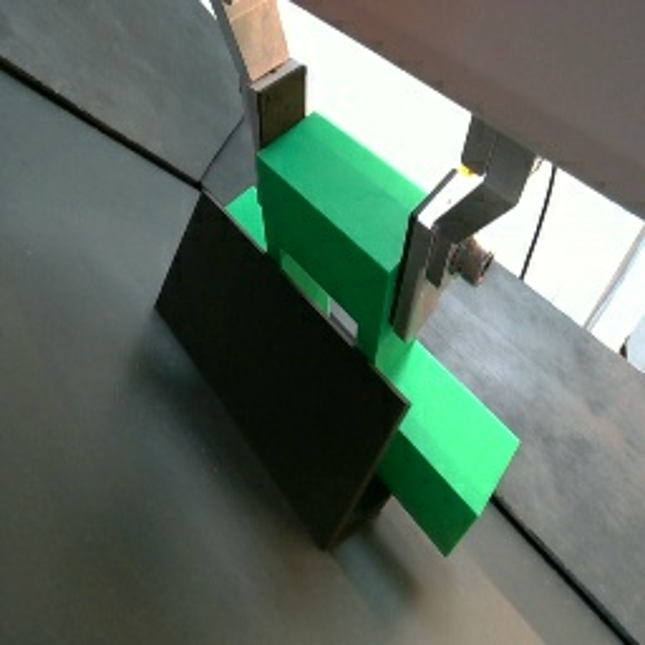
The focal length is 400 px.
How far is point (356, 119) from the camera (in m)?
0.692
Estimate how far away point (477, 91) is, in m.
0.068
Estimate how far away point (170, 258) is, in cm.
25.6
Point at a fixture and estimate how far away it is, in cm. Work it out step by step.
Pixel: (263, 379)
Edge pixels: (175, 257), (367, 481)
Apparent size = sqrt((367 - 175)**2 + (481 - 257)**2) = 295 px
Physical size ~ 11.7 cm
Depth = focal length * physical size / apparent size = 400 * 11.7 / 295 = 15.9 cm
